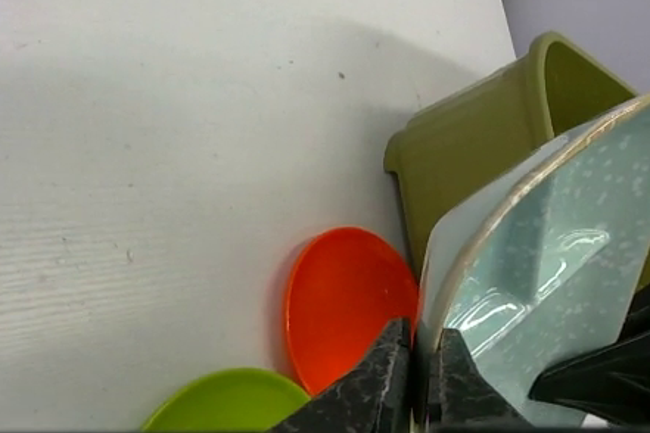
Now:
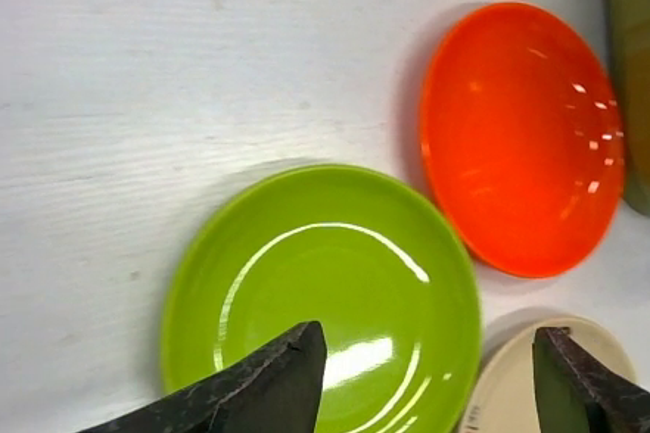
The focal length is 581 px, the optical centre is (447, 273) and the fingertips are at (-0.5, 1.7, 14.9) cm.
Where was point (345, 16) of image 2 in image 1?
[226, 255]
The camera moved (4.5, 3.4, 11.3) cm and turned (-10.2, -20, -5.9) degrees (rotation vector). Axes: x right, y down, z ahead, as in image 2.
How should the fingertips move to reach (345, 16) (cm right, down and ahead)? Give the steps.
In image 1: (226, 255)
Lens distortion: small
Corrected for the turn = (226, 255) rotated by (10.2, 20, 5.9) degrees = (444, 142)
Parallax in y = 142 - 16 = 126 px
Pixels from centre = 142 - 273 = -131 px
Depth = (focal length · move down - pixels from centre · move ahead) / parallax = (581 · 3.4 - (-131) · 11.3) / 126 = (1975.4 - (-1480.3)) / 126 = 3455.7 / 126 = 27.4 cm
Right of the camera ≈ -4.9 cm
Down from the camera ≈ -12.3 cm
Offset = (right, down, depth) - fingertips = (-4.9, -12.3, 27.4) - (-0.5, 1.7, 14.9) = (-4.4, -14.0, 12.5) cm
Between the fingers? no
